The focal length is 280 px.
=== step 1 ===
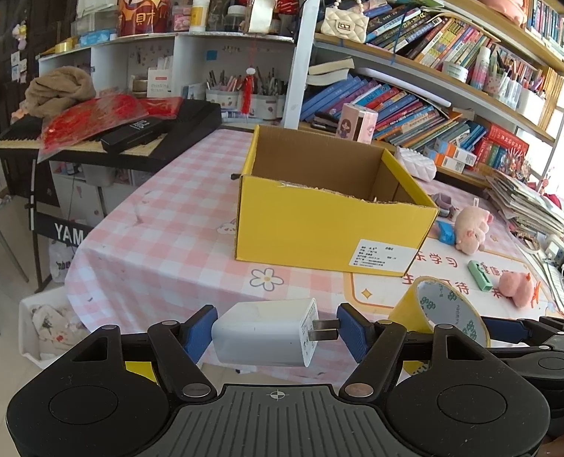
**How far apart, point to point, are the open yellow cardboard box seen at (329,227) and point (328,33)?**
0.598 metres

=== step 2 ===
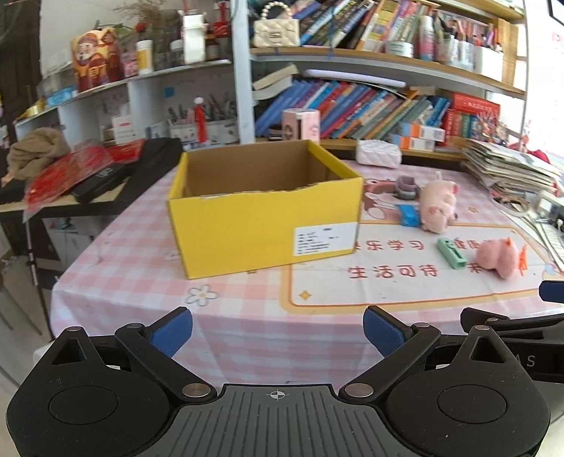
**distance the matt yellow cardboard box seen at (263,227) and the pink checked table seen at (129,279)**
0.205 metres

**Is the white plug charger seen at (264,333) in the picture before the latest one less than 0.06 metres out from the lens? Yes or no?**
no

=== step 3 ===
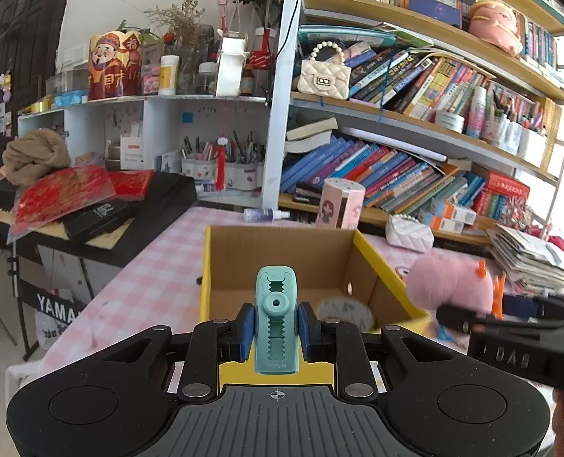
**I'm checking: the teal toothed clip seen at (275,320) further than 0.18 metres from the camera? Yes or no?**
no

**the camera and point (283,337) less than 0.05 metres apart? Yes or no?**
no

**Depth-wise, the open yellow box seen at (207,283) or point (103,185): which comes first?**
the open yellow box seen at (207,283)

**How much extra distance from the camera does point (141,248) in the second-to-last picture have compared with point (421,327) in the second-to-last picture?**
0.318 metres

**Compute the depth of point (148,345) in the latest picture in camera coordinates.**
0.077 metres

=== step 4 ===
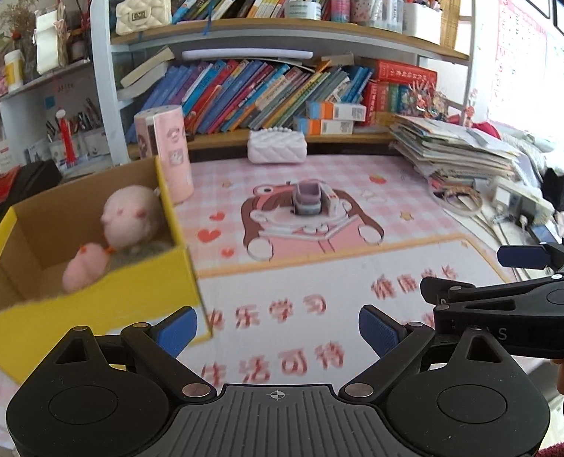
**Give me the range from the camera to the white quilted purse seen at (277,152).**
0.553 metres

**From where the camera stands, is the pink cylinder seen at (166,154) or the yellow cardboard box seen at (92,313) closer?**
the yellow cardboard box

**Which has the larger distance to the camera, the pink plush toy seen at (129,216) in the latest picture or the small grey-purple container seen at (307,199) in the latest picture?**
the small grey-purple container

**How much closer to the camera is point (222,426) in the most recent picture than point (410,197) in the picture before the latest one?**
0.697 metres

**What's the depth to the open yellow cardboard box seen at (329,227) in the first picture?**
0.311 metres

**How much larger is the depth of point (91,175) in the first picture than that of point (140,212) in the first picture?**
0.595 metres

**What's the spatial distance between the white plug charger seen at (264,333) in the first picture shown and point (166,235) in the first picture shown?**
0.281 metres

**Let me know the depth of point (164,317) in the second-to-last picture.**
0.357 metres

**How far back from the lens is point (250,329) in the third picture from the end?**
0.296 metres

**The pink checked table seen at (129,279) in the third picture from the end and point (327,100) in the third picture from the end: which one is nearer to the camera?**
the pink checked table seen at (129,279) in the third picture from the end

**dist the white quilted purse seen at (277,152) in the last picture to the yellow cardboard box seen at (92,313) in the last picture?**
0.464 metres

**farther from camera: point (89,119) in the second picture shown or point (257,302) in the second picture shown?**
point (89,119) in the second picture shown

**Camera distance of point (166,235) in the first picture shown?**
0.354 metres

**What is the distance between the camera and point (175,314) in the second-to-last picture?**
0.368 metres

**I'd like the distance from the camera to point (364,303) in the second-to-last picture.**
0.392 metres

